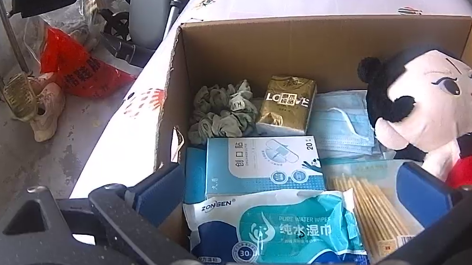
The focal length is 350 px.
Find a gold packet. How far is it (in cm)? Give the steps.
Pixel: (287, 104)
Endpoints: (263, 101), (309, 112)
Apparent size = √((309 - 263)² + (112 - 101)²) = 47 px
Real size ≈ 5.5 cm
Distance from the camera = focal length · real size / apparent size = 350 · 5.5 / 47 = 41.0 cm
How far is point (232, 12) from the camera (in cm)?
74.9
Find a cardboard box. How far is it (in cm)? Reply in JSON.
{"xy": [326, 40], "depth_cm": 42.1}
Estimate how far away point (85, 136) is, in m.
0.987
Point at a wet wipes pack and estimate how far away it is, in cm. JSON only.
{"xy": [282, 226], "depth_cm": 27.6}
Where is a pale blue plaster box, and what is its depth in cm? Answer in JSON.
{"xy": [264, 168], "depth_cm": 33.1}
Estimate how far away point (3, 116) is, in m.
1.086
